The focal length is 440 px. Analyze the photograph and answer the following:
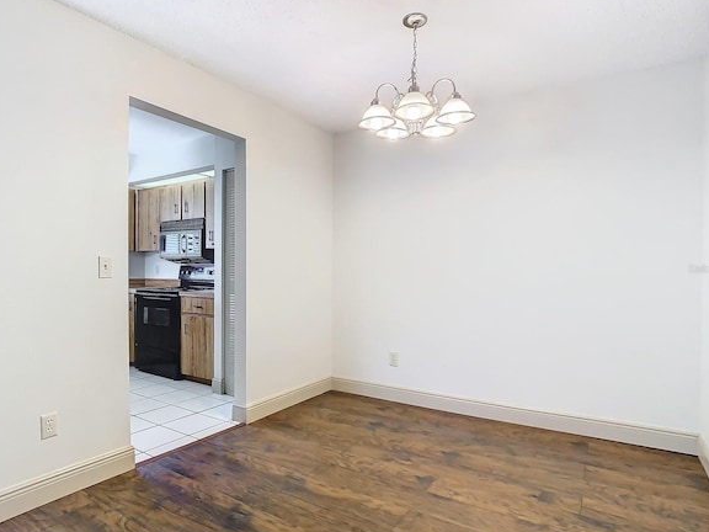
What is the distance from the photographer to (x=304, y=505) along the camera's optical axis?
215 centimetres

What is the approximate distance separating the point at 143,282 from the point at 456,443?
15.4 feet

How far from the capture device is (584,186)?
3.14 m

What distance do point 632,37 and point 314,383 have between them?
338 centimetres

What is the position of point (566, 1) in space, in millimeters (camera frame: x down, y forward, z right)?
(-1295, 2211, 1039)

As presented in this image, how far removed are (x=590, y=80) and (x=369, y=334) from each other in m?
2.59

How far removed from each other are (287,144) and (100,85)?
1583mm

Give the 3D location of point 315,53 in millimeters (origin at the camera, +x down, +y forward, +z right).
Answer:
(-1296, 2700, -239)

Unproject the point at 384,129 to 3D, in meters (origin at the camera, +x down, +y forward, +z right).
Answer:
(-0.78, 2.54, 0.17)

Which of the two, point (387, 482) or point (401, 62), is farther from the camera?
point (401, 62)

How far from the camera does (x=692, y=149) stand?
9.29 feet

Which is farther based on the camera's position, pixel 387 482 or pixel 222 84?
pixel 222 84

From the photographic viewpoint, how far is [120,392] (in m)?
2.44

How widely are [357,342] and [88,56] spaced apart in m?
2.95

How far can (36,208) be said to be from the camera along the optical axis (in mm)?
2080

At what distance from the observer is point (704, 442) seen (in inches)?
104

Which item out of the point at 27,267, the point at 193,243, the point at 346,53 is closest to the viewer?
the point at 27,267

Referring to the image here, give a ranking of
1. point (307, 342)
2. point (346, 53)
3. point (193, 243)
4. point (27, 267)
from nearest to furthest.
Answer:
point (27, 267), point (346, 53), point (307, 342), point (193, 243)

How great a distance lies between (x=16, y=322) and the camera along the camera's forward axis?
201 centimetres

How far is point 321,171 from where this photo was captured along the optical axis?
4138mm

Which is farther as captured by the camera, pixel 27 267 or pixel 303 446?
pixel 303 446

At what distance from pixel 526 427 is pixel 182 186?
13.9 ft

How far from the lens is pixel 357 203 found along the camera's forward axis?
4119 millimetres
